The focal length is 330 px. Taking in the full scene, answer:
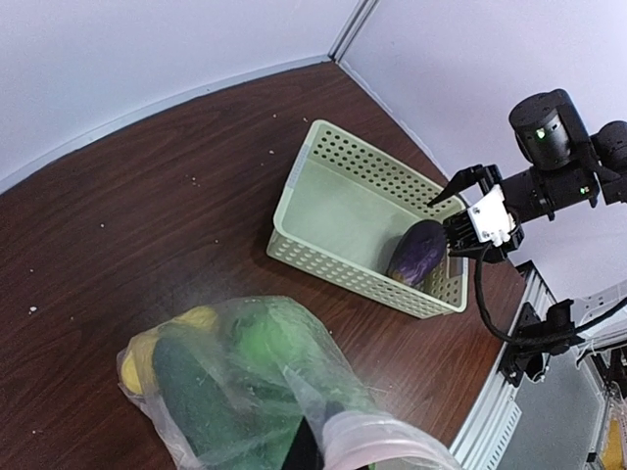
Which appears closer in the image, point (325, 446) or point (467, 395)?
point (325, 446)

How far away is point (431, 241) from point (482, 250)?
177mm

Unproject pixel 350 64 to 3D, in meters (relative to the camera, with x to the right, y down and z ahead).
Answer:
(0.072, -0.452, 0.738)

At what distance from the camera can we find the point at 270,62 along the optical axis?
611 mm

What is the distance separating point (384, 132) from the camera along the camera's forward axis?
2.160 ft

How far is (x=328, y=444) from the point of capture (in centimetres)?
6.8

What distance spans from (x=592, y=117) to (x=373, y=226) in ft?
1.583

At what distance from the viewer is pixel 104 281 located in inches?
13.07

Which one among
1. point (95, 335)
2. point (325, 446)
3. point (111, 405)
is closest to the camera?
point (325, 446)

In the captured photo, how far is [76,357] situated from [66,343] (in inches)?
0.83

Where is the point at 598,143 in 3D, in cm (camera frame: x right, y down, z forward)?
(28.8, -10.6, 24.9)

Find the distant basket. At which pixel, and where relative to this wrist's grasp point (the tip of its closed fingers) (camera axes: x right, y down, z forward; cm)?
(333, 264), offset (1.4, -2.9, 30.7)

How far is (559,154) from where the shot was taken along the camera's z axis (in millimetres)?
250

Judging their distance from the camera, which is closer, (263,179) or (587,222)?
(263,179)

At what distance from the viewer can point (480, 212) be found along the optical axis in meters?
0.298

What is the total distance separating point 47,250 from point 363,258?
44.4 cm

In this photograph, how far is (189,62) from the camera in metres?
0.452

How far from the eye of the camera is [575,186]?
26.7cm
